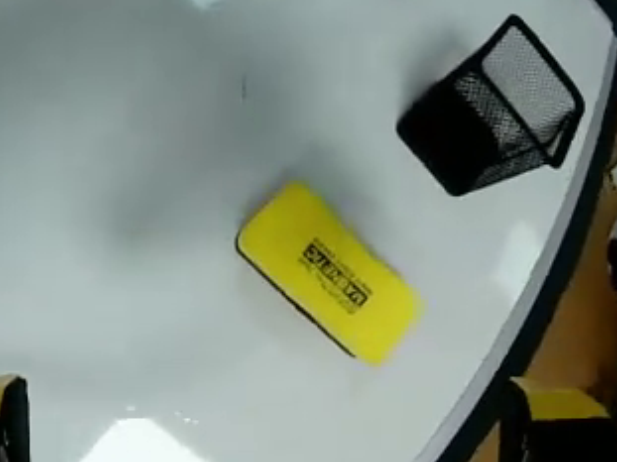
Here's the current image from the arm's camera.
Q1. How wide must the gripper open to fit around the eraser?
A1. 5.1 cm

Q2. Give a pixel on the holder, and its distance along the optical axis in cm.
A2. column 491, row 108, 20.4 cm

